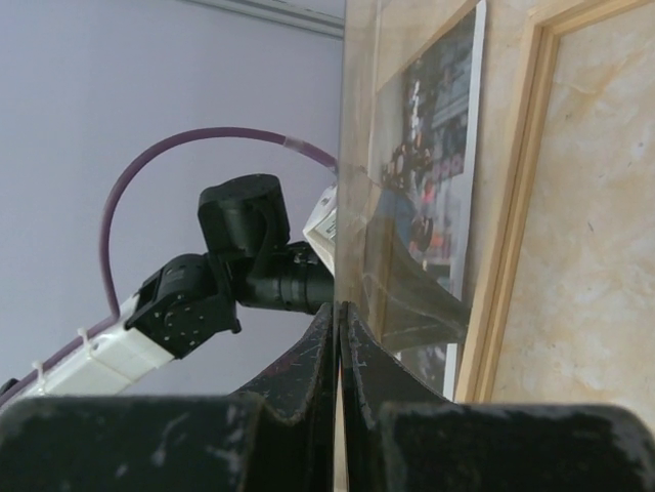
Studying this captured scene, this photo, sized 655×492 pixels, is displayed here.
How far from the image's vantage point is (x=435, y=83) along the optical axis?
0.493 meters

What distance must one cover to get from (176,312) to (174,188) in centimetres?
48.8

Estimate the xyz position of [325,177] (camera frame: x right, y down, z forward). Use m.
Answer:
(-0.002, -0.133, 0.870)

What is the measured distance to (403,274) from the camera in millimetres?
367

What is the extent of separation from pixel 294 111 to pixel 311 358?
31.68 inches

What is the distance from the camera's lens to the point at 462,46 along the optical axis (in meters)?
0.444

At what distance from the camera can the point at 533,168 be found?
331 millimetres

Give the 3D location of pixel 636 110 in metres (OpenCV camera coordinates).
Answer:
(0.185, -0.081, 0.252)

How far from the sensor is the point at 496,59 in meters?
0.393

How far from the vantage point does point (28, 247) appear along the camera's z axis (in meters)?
0.760

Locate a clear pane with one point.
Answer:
[369,215]

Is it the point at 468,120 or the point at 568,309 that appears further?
the point at 468,120

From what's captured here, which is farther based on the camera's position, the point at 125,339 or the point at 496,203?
the point at 125,339

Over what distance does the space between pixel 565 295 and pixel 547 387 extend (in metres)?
0.066

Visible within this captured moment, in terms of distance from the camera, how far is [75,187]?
77.0 centimetres

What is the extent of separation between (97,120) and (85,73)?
7.8 centimetres

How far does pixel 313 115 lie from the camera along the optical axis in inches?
33.72

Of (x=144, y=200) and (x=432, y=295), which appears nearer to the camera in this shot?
(x=432, y=295)
